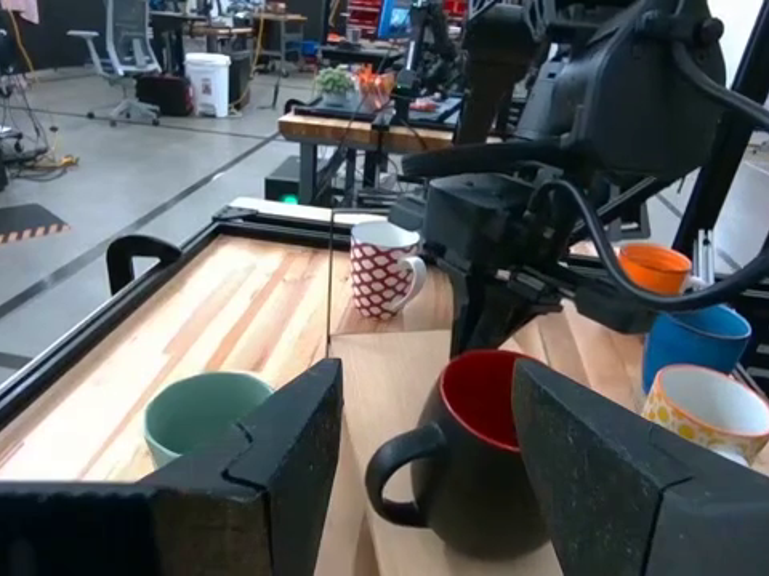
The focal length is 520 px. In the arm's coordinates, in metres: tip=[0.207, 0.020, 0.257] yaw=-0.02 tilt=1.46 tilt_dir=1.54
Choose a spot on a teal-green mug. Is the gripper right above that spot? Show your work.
Teal-green mug: pixel (201, 420)
Going straight down, the gripper lands: below the image
Error right in the image ≈ -0.135 m
Error up in the image ≈ 0.215 m
Image right, in the arm's axes = (cos(yaw), sin(yaw)) = (cos(-0.02), sin(-0.02)) = (1.000, -0.020)
Image up, in the arm's axes = (-sin(yaw), cos(yaw)) = (0.020, 1.000)
Move = error right · image right + error up · image up = -0.135 · (1.000, -0.020) + 0.215 · (0.020, 1.000) = (-0.131, 0.218) m
New position = tip + move = (0.207, 0.020) + (-0.131, 0.218) = (0.076, 0.238) m
Length of the move = √((-0.131)² + 0.218²) = 0.254 m
Lined up (within 0.02 m)? 0.254 ≥ 0.02, so no
